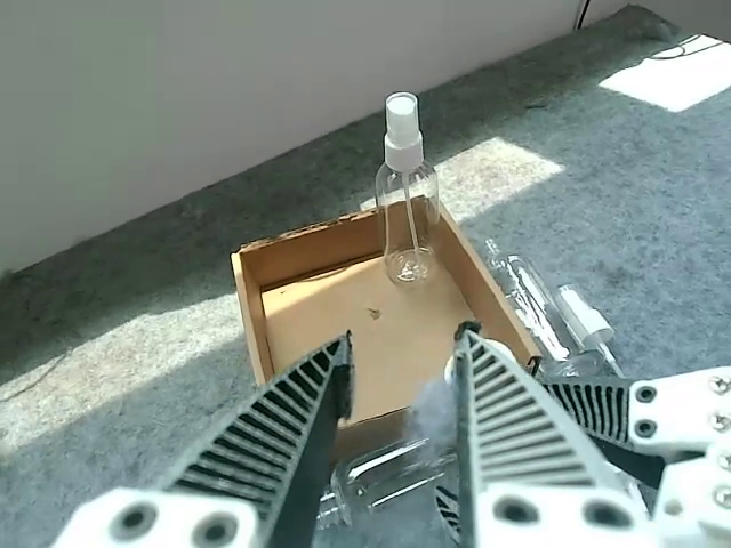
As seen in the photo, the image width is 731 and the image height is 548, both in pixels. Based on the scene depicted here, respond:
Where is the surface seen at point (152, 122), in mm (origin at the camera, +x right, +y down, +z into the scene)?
(-175, -123, 425)

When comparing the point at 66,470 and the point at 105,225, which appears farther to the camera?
the point at 105,225

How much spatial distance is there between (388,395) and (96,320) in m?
0.226

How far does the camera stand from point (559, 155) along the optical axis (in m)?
0.446

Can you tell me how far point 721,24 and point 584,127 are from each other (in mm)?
465

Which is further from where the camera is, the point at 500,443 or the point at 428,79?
the point at 428,79

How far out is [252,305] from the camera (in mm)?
335

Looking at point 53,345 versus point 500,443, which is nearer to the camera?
point 500,443

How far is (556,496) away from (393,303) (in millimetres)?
282

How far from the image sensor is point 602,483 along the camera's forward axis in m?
0.082

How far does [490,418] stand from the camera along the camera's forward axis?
10.0 centimetres

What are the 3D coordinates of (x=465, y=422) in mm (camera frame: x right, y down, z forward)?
(20, 30, 102)

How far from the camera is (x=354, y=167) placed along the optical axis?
0.467 m

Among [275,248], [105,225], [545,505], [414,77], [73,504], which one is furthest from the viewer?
[414,77]

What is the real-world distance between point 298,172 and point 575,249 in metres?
0.244

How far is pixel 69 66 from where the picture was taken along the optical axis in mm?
366

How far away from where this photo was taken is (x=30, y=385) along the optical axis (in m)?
0.349

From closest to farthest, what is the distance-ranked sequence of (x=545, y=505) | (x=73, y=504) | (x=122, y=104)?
(x=545, y=505) → (x=73, y=504) → (x=122, y=104)

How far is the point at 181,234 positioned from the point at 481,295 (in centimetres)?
25.8

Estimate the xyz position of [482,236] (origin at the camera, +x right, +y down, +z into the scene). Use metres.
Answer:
(0.090, -0.027, 0.393)

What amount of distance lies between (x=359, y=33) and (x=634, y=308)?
1.117 ft

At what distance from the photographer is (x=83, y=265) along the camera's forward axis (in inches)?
16.52

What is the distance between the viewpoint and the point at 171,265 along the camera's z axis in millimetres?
409
